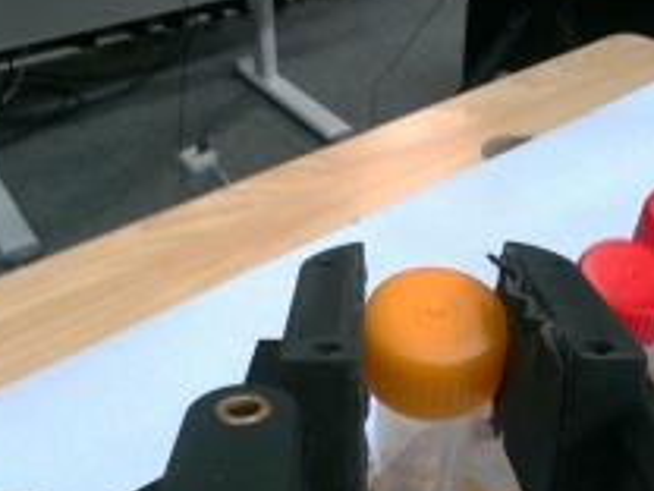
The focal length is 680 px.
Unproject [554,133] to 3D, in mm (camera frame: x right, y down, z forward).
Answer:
(146, -71, 433)

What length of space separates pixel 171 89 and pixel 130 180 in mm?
430

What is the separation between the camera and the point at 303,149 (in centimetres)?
162.8

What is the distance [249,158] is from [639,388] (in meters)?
1.558

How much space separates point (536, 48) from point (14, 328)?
1.396 m

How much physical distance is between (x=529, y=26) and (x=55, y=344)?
1.381 metres

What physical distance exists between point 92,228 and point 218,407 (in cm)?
141.5

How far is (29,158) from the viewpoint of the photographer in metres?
1.614

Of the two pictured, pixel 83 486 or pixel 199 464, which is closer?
pixel 199 464

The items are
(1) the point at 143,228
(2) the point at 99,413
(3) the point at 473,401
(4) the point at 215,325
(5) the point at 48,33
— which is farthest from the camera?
(5) the point at 48,33

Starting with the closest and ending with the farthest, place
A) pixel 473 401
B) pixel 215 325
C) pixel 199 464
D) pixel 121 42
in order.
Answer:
pixel 199 464 < pixel 473 401 < pixel 215 325 < pixel 121 42

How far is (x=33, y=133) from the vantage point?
1.696 m

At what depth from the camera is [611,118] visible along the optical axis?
0.449m

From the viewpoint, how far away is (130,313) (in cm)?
34.1

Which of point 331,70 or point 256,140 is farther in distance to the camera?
point 331,70

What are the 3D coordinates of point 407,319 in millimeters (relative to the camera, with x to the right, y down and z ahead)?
(10, 10, 88)

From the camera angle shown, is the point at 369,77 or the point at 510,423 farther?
the point at 369,77

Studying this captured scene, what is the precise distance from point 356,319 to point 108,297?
288 mm

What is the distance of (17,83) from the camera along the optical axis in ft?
5.944

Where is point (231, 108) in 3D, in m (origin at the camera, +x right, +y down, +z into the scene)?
(-0.243, -0.347, 1.787)

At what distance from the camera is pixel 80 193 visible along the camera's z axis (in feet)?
4.923

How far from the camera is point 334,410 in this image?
0.076 metres

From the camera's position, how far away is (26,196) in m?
1.497
